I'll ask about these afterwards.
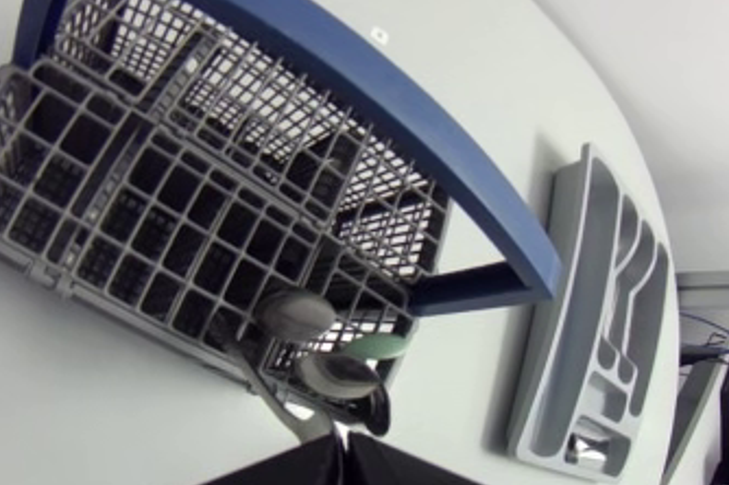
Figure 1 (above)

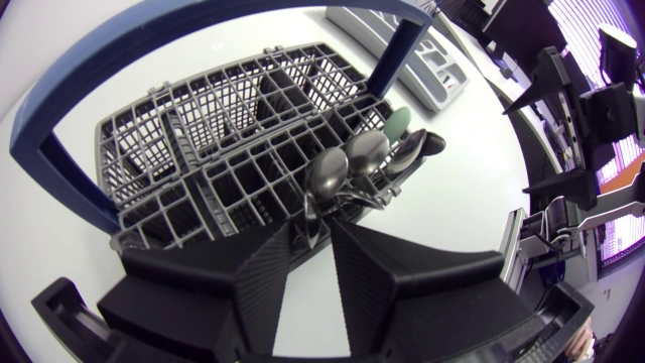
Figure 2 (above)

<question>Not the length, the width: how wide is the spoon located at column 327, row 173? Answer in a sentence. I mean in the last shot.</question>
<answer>The true width of the spoon located at column 327, row 173 is 2.1cm.</answer>
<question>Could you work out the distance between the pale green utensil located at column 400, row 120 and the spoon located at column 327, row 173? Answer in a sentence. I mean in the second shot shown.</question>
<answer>Taking depth into account, the pale green utensil located at column 400, row 120 and the spoon located at column 327, row 173 are 7.1cm apart.</answer>
